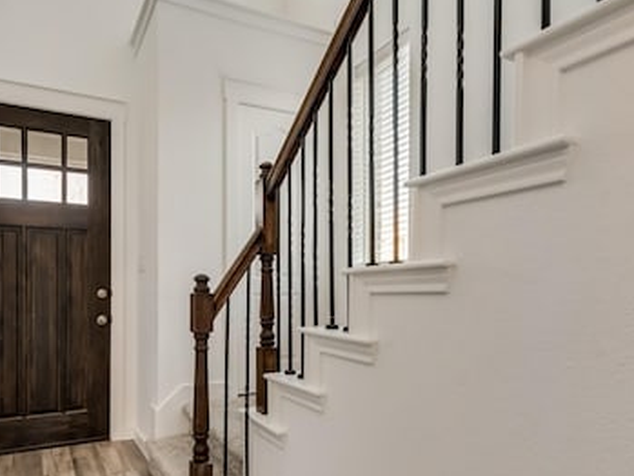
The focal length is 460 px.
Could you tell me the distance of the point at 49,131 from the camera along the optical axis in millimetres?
3119

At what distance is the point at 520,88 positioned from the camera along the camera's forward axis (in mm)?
951

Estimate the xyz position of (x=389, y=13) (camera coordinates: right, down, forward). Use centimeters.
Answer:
(41, -135, 312)

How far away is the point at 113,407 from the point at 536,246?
3114 mm

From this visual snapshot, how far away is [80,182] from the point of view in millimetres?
3202

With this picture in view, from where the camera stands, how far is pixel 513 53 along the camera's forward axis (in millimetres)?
938

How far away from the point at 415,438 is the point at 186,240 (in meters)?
2.12

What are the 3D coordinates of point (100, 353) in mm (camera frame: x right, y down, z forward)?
(-1561, 831, 3096)

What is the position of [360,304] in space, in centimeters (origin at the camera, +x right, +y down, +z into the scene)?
(11, 19, 130)

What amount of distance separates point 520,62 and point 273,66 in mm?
2623

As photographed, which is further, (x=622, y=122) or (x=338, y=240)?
(x=338, y=240)

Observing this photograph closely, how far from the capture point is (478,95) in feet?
8.22

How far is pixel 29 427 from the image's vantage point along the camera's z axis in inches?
110

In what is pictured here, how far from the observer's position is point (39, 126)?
10.1ft

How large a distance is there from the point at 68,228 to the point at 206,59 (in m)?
1.47

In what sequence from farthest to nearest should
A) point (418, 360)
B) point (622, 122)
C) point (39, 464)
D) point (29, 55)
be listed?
point (29, 55)
point (39, 464)
point (418, 360)
point (622, 122)

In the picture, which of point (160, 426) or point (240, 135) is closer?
point (160, 426)

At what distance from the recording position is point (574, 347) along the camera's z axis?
0.82 metres

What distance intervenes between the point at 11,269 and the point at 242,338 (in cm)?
162

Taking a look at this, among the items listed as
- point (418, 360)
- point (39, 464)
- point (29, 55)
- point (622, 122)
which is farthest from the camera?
point (29, 55)

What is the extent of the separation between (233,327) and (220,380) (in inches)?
13.7

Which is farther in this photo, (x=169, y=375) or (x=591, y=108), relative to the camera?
(x=169, y=375)

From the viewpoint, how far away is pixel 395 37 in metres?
1.18
